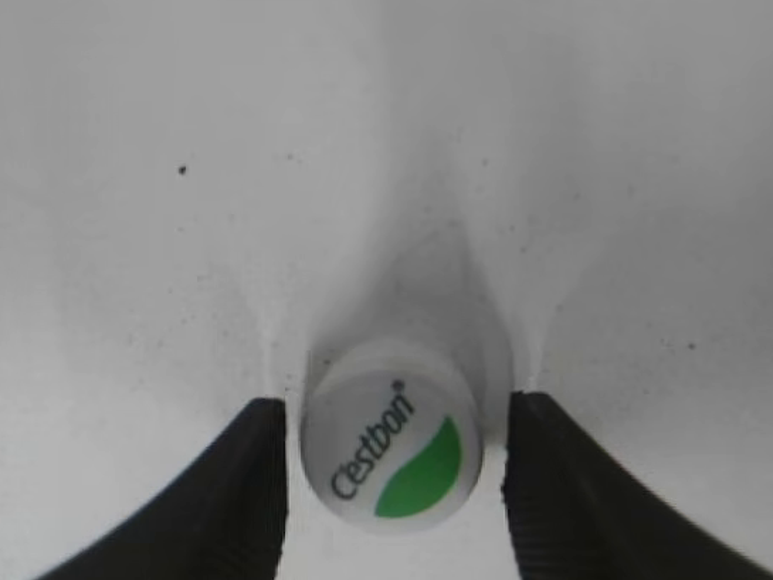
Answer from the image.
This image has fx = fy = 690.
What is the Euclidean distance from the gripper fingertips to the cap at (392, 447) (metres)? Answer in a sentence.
The cap at (392, 447) sits 0.010 metres from the gripper's fingertips.

